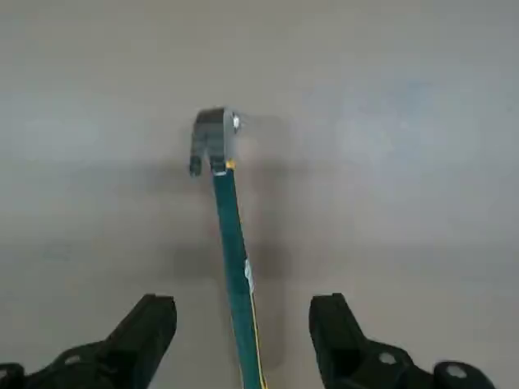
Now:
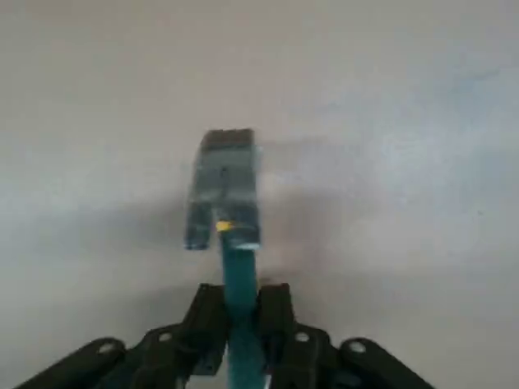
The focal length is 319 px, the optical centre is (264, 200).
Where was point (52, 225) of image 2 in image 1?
[115, 147]
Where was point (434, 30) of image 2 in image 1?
[395, 46]
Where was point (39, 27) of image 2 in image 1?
[117, 0]
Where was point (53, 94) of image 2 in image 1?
[124, 52]
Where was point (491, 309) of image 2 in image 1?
[399, 235]
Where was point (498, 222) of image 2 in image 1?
[413, 181]
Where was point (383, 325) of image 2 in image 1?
[331, 238]
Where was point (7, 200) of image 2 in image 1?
[84, 125]
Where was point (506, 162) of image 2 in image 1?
[424, 143]
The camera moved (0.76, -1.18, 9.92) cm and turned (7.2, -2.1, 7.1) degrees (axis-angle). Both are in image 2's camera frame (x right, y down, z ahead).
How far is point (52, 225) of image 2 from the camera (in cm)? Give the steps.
In image 1: (115, 147)
Lens distortion: small
With the camera's turn undone = (115, 147) rotated by (-7.2, 2.1, -7.1) degrees = (127, 206)
Disparity in x = 127 - 52 = 75 px
Pixels from centre = 127 - 264 = -137 px
Depth = (focal length * move right - pixels from centre * move ahead) / disparity = (319 * 0.76 - (-137) * 9.92) / 75 = (242.44 - (-1359.04)) / 75 = 1601.48 / 75 = 21.4 cm
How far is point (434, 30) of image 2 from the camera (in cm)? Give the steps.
In image 1: (395, 46)
Lens distortion: small
With the camera's turn undone = (395, 46) rotated by (-7.2, 2.1, -7.1) degrees = (384, 76)
Disparity in x = 384 - 434 = -50 px
Pixels from centre = 384 - 264 = 120 px
Depth = (focal length * move right - pixels from centre * move ahead) / disparity = (319 * 0.76 - 120 * 9.92) / (-50) = (242.44 - 1190.4) / (-50) = -947.96 / (-50) = 19.0 cm
